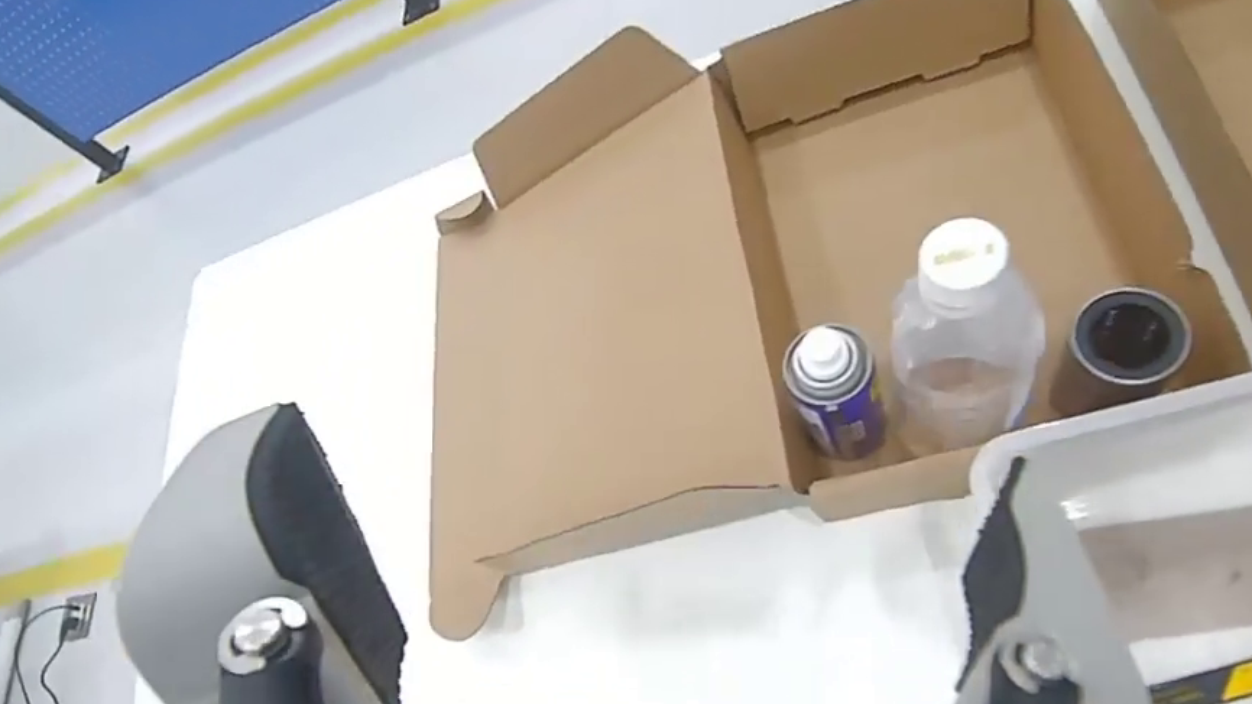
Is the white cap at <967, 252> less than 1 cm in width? no
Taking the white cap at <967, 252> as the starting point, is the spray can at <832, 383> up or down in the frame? down
